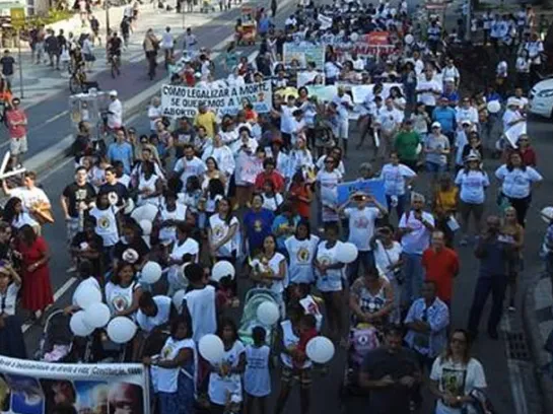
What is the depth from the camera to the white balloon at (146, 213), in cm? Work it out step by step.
Opposite edges: (131, 212), (158, 212)
True size across the line of sight ≈ 31.3 cm
Apparent size = 158 − 131 = 27 px
Focal length ≈ 1190 px
Depth = focal length × true size / apparent size = 1190 × 31.3 / 27 = 1379.5 cm
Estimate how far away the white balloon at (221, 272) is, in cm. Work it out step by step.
Opposite edges: (211, 271), (235, 271)
True size across the line of sight ≈ 23.7 cm
Apparent size = 235 − 211 = 24 px
Depth = focal length × true size / apparent size = 1190 × 23.7 / 24 = 1175.1 cm
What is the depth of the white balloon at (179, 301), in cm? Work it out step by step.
Opposite edges: (182, 289), (176, 310)
True size across the line of sight ≈ 20.2 cm
Apparent size = √((182 − 176)² + (310 − 289)²) = 22 px
Depth = focal length × true size / apparent size = 1190 × 20.2 / 22 = 1092.6 cm
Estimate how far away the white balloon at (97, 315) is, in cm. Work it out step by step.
Opposite edges: (84, 315), (111, 315)
True size across the line of sight ≈ 23.1 cm
Apparent size = 111 − 84 = 27 px
Depth = focal length × true size / apparent size = 1190 × 23.1 / 27 = 1018.1 cm
